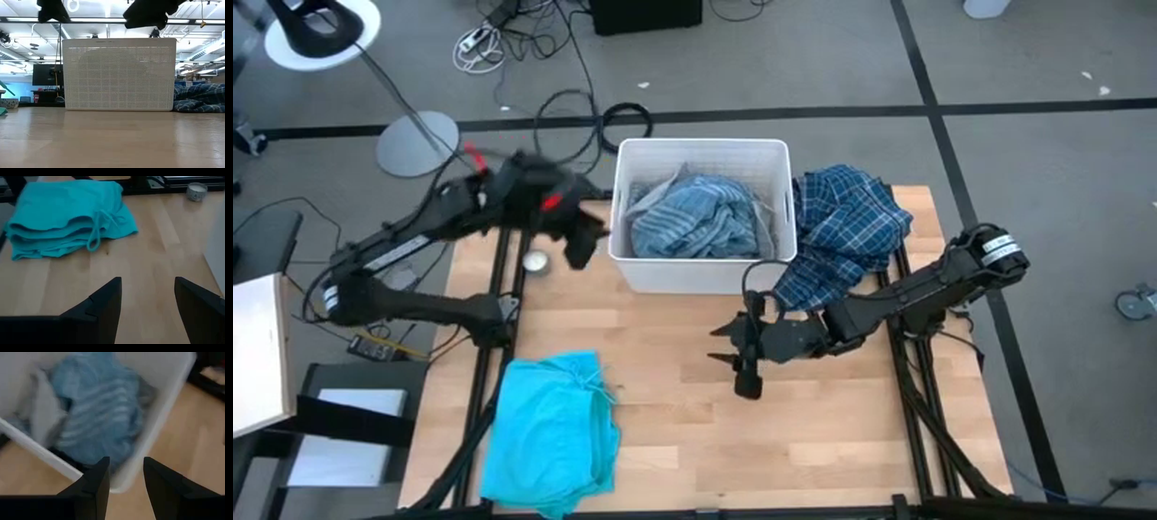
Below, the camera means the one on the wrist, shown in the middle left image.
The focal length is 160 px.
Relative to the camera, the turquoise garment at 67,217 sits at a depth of 343 mm.
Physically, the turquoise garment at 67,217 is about 277 mm in length.
